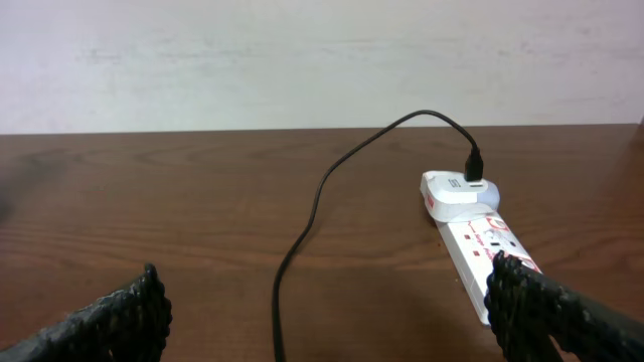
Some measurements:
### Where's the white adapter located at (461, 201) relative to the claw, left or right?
Right

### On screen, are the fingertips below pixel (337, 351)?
No

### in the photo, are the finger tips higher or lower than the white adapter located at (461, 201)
Lower

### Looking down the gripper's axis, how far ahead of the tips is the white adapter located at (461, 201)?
About 0.214 meters

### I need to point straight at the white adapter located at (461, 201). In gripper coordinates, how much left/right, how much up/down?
Right by 0.140 meters; down by 0.083 meters

